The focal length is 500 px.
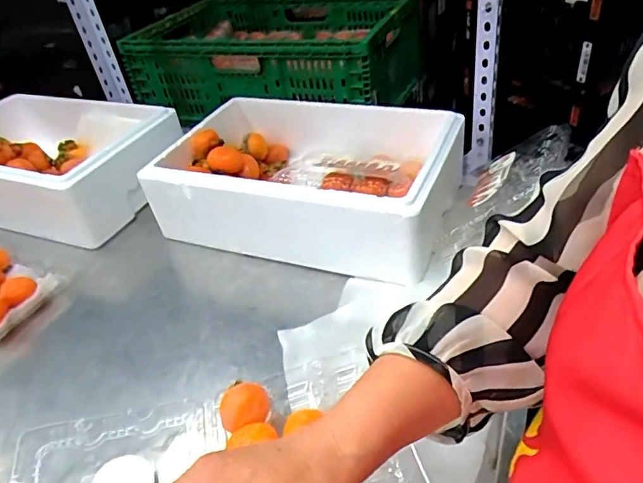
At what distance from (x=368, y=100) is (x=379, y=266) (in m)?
0.491

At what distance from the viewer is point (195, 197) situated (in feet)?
2.453

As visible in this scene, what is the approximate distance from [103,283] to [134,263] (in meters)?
0.057

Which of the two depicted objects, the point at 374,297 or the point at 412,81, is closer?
the point at 374,297

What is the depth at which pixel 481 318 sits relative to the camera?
323 mm

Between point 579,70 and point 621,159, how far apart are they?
0.912 meters

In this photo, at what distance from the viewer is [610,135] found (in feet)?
0.917

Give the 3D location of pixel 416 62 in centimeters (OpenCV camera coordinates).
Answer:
(24.5, -46.2, 127.3)

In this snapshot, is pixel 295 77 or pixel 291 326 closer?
pixel 291 326

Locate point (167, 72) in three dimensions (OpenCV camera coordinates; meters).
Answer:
(-0.337, -0.371, 1.101)

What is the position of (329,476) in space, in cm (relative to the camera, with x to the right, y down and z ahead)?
(0.4, 12.9, 27.4)

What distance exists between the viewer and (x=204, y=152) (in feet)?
2.741

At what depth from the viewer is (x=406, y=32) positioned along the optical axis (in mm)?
1149

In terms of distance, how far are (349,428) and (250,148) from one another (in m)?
0.681

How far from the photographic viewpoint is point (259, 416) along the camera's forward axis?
51.9 cm

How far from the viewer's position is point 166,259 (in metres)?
0.813

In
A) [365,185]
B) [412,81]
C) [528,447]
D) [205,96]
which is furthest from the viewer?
[412,81]

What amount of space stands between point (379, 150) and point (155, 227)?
0.415 metres

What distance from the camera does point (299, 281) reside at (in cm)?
74.6

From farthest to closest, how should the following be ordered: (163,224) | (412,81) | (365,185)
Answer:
(412,81), (163,224), (365,185)

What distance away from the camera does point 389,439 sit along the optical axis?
30.2cm

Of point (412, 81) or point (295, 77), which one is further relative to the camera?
point (412, 81)

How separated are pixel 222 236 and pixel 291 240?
4.76 inches
